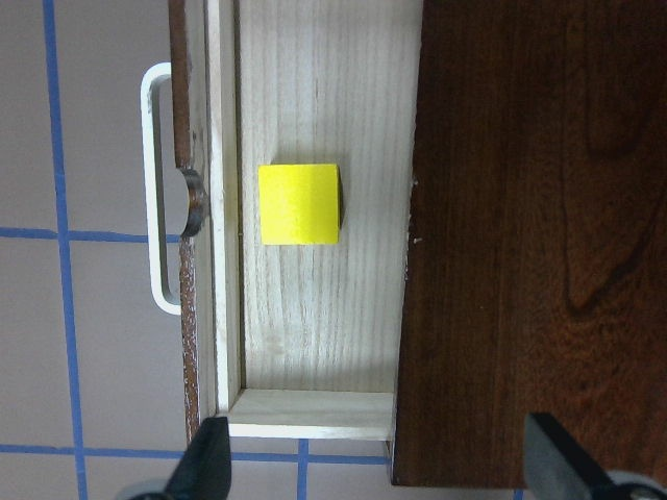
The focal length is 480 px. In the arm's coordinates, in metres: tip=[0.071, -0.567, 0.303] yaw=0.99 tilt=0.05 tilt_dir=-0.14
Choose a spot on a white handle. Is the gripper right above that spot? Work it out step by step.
White handle: at (158, 73)
Where the gripper would land: (349, 286)
Error right in the picture ≈ -0.116 m
Error up in the picture ≈ 0.146 m
Picture right, in the arm's axes = (cos(yaw), sin(yaw)) = (cos(0.99), sin(0.99)) = (0.549, 0.836)
Picture up, in the arm's axes = (-sin(yaw), cos(yaw)) = (-0.836, 0.549)
Move = error right · picture right + error up · picture up = -0.116 · (0.549, 0.836) + 0.146 · (-0.836, 0.549) = (-0.186, -0.017) m
Target = tip + move = (0.071, -0.567) + (-0.186, -0.017) = (-0.115, -0.584) m
Distance to move = √((-0.186)² + (-0.017)²) = 0.187 m
Lined up (within 0.02 m)? 0.187 ≥ 0.02, so no
